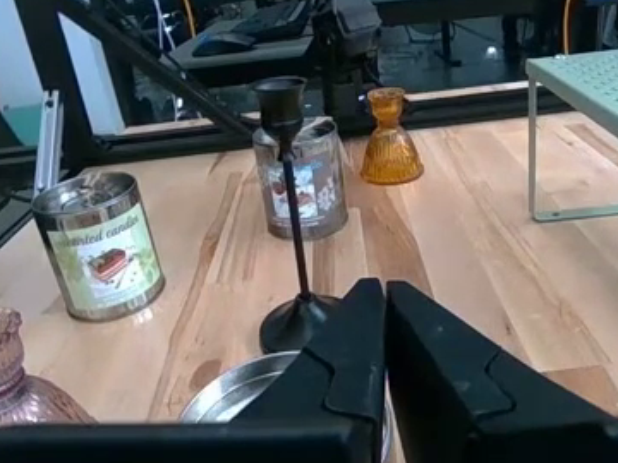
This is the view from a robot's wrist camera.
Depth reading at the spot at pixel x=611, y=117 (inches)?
11.5

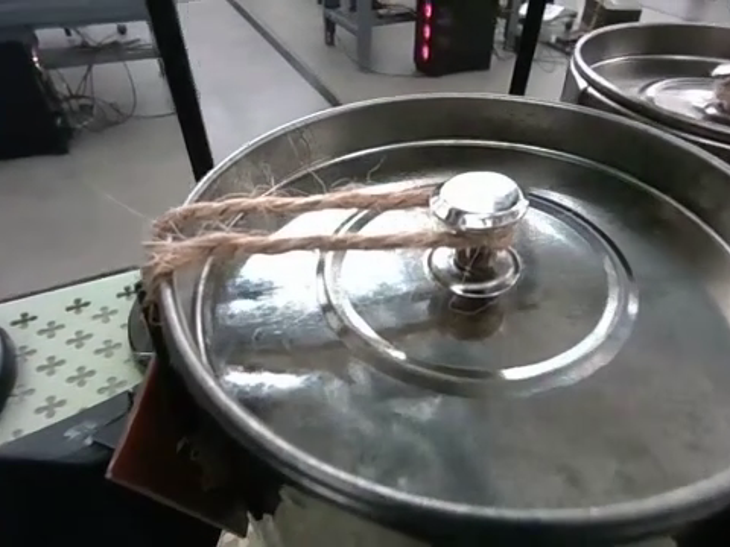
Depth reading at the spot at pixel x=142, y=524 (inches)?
2.5

